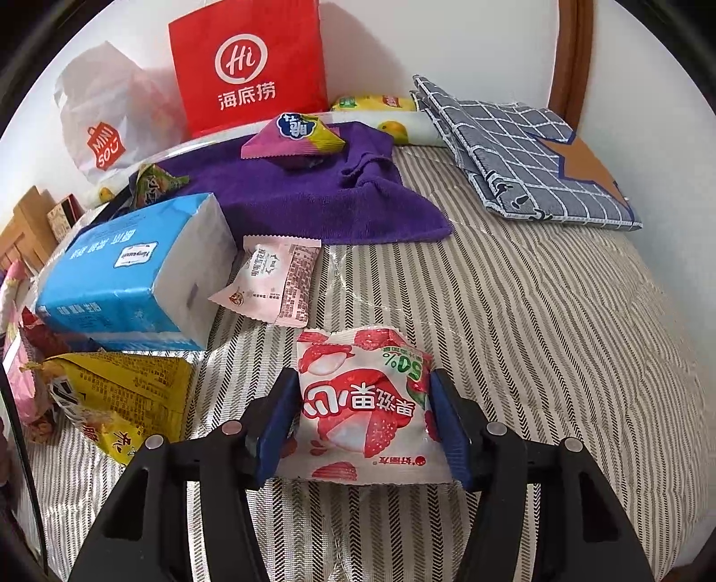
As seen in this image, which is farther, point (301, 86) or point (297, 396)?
point (301, 86)

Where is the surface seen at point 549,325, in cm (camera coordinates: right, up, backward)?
(11.4, -1.3, -14.1)

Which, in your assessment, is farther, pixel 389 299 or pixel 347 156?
pixel 347 156

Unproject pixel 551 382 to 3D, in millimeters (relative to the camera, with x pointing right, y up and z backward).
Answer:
(99, -41, -117)

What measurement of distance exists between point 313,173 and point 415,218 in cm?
13.6

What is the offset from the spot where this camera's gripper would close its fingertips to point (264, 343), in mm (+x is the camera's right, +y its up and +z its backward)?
(-53, 16, -9)

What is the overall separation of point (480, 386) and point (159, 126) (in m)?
0.55

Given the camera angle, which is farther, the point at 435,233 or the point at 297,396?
the point at 435,233

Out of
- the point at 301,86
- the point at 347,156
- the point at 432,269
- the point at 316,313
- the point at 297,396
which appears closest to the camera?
the point at 297,396

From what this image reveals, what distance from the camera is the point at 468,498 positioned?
3.40 inches

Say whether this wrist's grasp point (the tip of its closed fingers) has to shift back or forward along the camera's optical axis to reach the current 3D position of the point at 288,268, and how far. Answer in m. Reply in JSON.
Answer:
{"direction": "forward", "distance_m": 0.021}

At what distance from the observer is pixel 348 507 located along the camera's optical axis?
0.09 metres

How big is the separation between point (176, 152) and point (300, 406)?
40.6 cm

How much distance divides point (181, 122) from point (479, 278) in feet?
1.72

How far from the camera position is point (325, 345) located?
0.11 metres

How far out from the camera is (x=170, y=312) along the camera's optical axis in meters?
0.10

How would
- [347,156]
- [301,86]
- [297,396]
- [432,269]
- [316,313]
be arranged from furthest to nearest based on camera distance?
[301,86]
[347,156]
[432,269]
[316,313]
[297,396]

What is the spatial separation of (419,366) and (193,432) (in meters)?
0.11

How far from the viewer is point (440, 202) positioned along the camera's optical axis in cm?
22.6

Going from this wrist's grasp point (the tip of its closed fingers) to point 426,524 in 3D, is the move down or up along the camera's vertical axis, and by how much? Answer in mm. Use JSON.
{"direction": "down", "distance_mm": 50}

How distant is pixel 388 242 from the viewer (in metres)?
0.19

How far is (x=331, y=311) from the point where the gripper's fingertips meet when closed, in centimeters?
4.4

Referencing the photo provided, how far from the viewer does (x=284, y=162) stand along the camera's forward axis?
0.26m

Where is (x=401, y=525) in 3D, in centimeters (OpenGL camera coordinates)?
(1.5, -8.6, -8.2)

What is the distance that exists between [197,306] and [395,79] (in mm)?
489

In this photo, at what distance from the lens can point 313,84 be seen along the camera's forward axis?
0.29m

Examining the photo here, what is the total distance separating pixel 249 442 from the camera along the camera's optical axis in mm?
67
